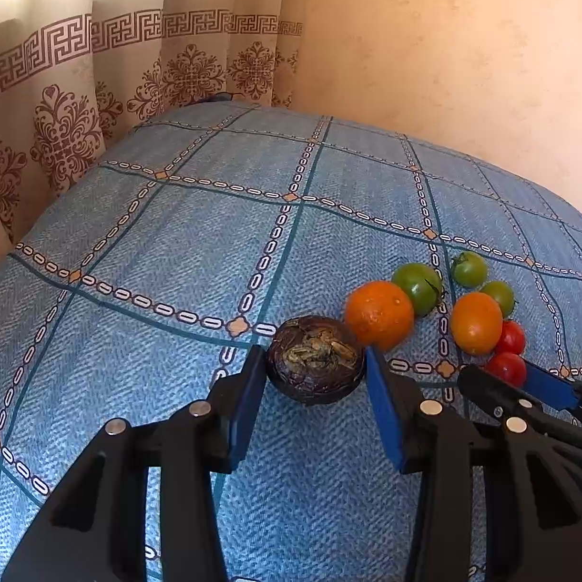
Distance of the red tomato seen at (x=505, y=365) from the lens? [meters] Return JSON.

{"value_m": 0.144}

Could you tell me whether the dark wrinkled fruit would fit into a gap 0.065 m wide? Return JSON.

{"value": true}

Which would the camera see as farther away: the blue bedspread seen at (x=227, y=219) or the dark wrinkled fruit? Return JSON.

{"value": "blue bedspread"}

